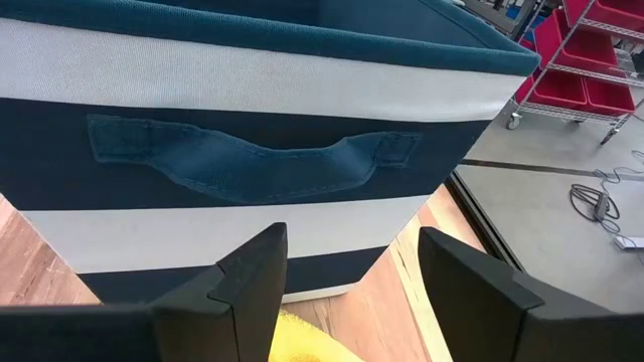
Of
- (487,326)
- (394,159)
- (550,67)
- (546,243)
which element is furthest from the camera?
(550,67)

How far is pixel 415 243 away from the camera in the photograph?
39.9 cm

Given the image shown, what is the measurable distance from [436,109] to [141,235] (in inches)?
6.76

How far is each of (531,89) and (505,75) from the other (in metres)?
2.977

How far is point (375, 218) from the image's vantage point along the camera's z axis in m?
0.222

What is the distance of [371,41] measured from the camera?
0.126m

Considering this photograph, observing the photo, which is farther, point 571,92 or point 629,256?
point 571,92

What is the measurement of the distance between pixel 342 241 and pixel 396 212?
0.044 metres

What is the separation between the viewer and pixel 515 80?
0.519 feet

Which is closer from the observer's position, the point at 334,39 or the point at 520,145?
the point at 334,39

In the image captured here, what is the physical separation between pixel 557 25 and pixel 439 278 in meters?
3.190

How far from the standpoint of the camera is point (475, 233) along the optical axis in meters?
0.443

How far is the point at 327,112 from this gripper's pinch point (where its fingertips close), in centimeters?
6.2

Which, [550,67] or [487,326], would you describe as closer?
[487,326]

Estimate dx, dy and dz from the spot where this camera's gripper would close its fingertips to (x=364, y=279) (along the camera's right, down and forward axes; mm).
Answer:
(35, 85, 238)

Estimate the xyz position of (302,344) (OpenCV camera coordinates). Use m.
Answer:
(-0.016, 0.135, 0.270)

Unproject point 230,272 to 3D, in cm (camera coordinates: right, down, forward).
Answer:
(-2.0, 1.9, 7.0)

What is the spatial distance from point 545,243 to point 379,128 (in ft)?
6.908

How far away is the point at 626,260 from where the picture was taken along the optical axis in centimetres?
187.2

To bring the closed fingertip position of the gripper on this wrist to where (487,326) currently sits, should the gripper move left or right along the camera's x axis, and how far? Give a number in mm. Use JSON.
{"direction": "right", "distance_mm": 25}

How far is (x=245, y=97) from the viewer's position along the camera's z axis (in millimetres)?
130

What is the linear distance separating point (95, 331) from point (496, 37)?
0.206m

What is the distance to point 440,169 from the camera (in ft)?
0.646

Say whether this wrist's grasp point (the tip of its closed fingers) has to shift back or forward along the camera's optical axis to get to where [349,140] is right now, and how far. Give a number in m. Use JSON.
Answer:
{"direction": "forward", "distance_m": 0.051}

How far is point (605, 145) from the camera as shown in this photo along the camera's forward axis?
116.90 inches

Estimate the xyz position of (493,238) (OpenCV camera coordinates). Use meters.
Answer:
(0.230, 0.076, 0.433)

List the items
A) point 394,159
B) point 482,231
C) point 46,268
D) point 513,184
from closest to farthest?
1. point 394,159
2. point 46,268
3. point 482,231
4. point 513,184
